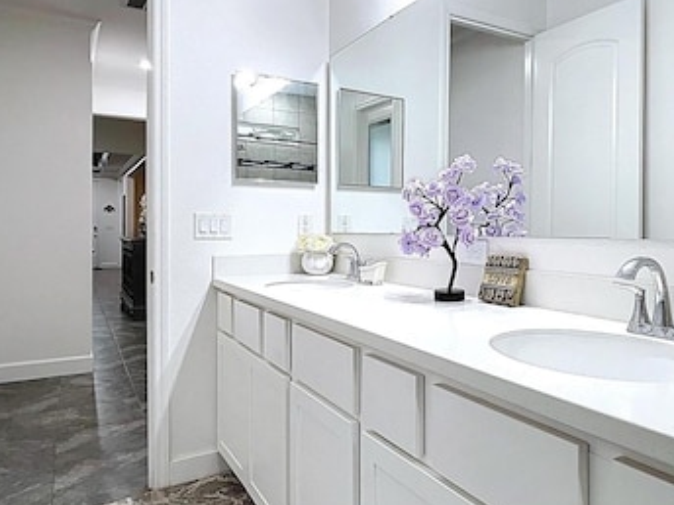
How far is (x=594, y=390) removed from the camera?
2.23 feet

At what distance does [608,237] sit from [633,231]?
0.08 metres

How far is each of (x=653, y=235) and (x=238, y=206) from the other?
5.62 ft

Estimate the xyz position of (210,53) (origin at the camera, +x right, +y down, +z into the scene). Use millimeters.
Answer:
(-505, -834, 2318)

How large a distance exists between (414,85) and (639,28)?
3.03ft

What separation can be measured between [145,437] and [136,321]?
3.52m

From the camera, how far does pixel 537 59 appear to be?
55.0 inches

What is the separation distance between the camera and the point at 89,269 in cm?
411

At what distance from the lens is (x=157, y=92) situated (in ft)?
7.37

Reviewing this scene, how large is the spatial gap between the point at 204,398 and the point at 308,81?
57.8 inches

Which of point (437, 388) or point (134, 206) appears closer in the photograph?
point (437, 388)

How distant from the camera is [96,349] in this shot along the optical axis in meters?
4.90

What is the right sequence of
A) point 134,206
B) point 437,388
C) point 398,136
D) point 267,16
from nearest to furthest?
point 437,388, point 398,136, point 267,16, point 134,206

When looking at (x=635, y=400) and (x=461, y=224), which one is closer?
(x=635, y=400)

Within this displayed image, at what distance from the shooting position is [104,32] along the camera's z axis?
13.9 feet

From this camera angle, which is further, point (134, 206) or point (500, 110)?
point (134, 206)

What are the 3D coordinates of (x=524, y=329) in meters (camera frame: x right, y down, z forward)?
(0.39, 0.16, 1.09)

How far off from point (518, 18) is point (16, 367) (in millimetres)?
3824

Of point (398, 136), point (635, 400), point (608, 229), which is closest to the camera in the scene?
point (635, 400)

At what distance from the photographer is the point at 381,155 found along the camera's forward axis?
2178 millimetres

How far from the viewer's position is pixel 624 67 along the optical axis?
1.16m

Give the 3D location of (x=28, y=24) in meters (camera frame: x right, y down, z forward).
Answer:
(-2.01, -1.54, 3.89)

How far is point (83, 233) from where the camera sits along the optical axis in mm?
4079
